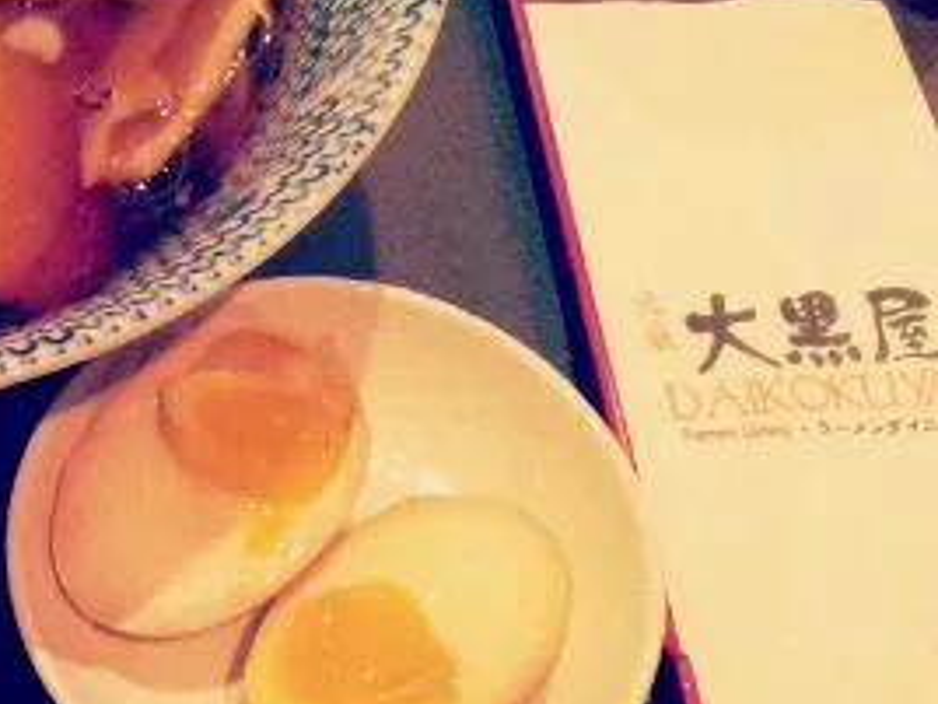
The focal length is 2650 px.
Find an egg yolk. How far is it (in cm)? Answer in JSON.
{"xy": [260, 418], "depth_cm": 45.2}
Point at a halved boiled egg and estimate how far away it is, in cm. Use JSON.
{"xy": [407, 646], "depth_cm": 43.4}
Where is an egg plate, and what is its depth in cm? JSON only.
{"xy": [414, 446], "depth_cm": 47.7}
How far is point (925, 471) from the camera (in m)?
0.489
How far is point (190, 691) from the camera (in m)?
0.445
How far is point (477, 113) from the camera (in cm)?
52.2
